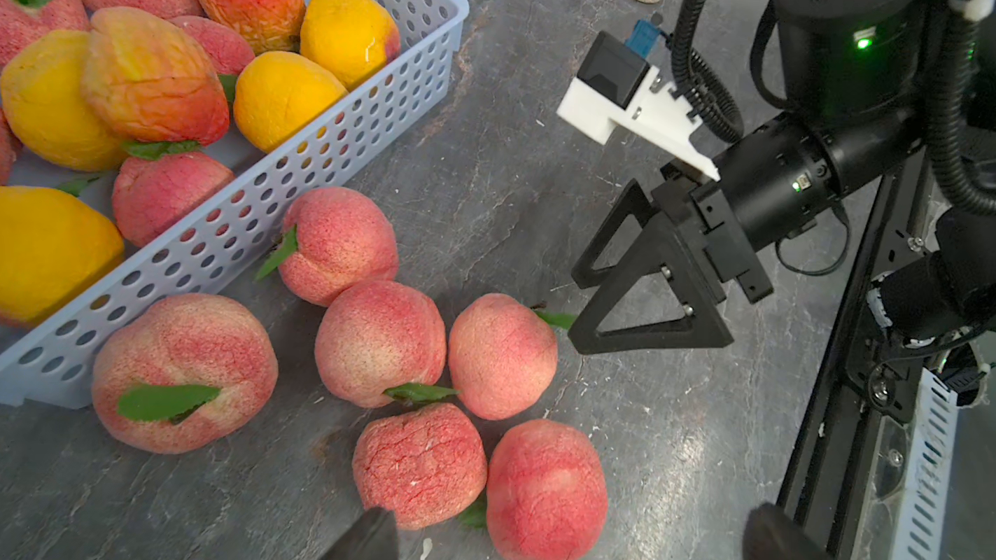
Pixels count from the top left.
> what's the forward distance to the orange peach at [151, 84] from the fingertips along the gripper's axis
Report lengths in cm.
~19.5 cm.
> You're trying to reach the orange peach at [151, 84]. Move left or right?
Left.
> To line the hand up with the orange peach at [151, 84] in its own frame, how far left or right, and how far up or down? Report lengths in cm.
21.8 cm to the left / 5.3 cm up.
